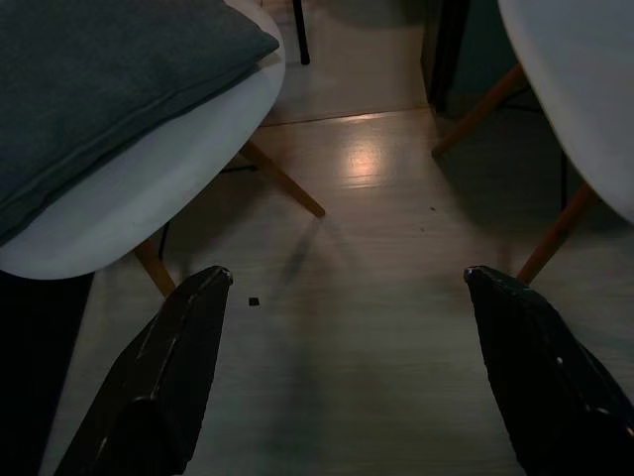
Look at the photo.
### How far is the surface at <254, 288> from where the picture was taken? Reply in plain English.
In this image, the depth of the surface at <254, 288> is roughly 0.863 metres.

### Give a pixel on the floor, and its distance along the optical axis in metres. Write 'n/a' for anything that's not in the picture.
<376, 327>, 0.811 metres

### Where along the depth axis is the surface at <601, 379>, counting from the camera? Reply in plain English.
The range from the camera to the surface at <601, 379> is 0.070 metres.

